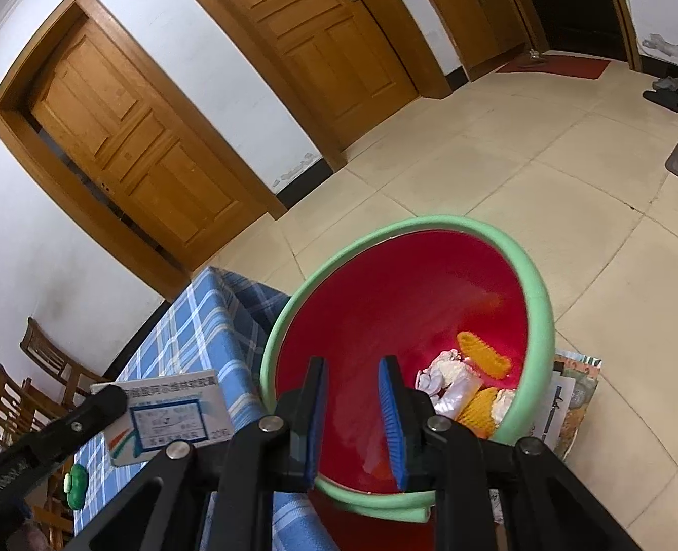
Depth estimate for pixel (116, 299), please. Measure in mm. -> 1705 millimetres
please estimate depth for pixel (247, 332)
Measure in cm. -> 43.0 centimetres
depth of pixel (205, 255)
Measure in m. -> 2.084 metres
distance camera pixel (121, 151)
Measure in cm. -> 150.2 centimetres
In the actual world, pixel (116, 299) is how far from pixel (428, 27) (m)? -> 2.687 metres
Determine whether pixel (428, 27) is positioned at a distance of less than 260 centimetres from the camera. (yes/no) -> Yes
